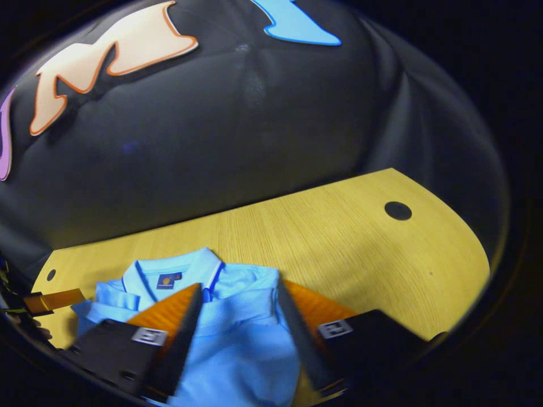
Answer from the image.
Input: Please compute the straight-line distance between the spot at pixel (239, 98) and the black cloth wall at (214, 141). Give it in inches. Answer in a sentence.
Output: The direct distance between the spot at pixel (239, 98) and the black cloth wall at (214, 141) works out to 3.5 in.
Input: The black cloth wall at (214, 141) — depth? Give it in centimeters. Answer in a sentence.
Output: Seen from the camera, the black cloth wall at (214, 141) lies at a depth of 25.4 cm.
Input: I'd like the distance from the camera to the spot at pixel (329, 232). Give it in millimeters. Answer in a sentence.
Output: The distance from the camera to the spot at pixel (329, 232) is 256 mm.
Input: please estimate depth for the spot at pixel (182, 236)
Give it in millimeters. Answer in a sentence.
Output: The spot at pixel (182, 236) sits 281 mm from the camera.
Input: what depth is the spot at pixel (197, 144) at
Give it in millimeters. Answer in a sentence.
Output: From where the picture was taken, the spot at pixel (197, 144) is about 247 mm away.
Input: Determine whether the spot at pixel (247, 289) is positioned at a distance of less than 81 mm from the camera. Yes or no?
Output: No
